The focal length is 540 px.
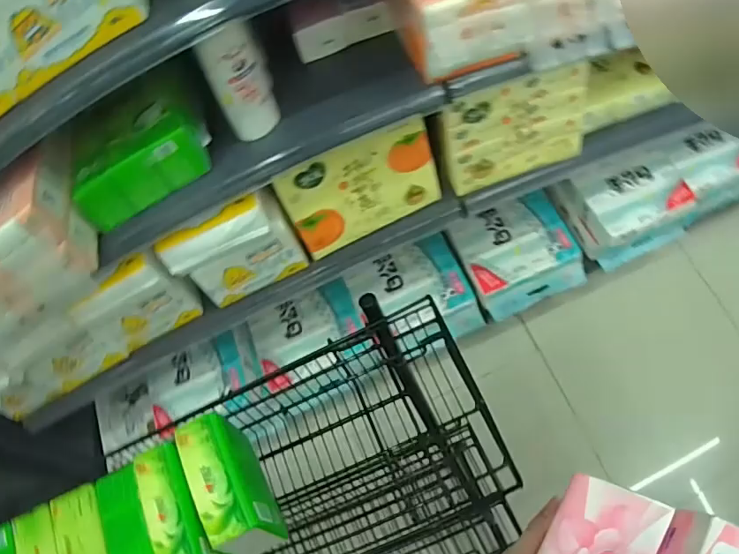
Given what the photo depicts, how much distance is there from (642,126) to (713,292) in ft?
2.321

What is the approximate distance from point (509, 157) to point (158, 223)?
0.691 metres

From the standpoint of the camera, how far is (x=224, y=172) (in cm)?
85.8

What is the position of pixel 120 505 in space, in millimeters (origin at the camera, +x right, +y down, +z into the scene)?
(-339, 284, 610)

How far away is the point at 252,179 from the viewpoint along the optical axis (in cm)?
86.8

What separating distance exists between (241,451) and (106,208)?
43.6 cm

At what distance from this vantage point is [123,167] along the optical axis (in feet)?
2.406

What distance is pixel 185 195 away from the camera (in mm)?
857

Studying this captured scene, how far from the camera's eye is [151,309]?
1.033 metres

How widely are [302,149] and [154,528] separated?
603 millimetres

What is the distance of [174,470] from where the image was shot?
1.924 feet

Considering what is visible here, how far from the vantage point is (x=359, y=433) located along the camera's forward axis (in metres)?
0.942

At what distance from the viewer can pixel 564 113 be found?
99.8 cm

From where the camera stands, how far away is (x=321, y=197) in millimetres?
1000

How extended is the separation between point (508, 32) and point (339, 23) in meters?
0.323

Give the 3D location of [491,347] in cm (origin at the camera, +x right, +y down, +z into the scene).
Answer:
(34.2, 19.9, 149.2)

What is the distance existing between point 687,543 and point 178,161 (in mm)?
796

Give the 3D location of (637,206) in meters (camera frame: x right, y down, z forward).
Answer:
(0.730, -0.204, 1.357)
